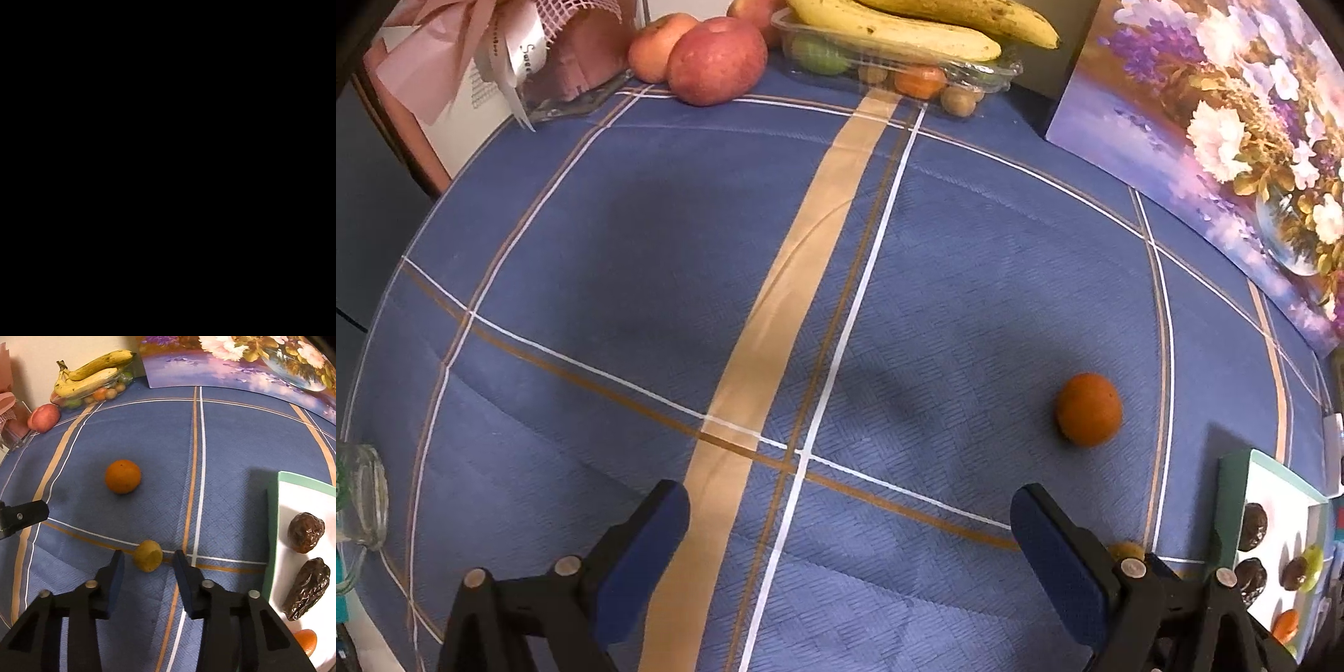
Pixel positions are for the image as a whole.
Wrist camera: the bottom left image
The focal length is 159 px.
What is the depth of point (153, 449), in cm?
17.4
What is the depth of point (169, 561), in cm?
12.8
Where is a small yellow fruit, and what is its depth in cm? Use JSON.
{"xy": [148, 556], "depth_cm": 11.6}
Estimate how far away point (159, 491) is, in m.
0.153
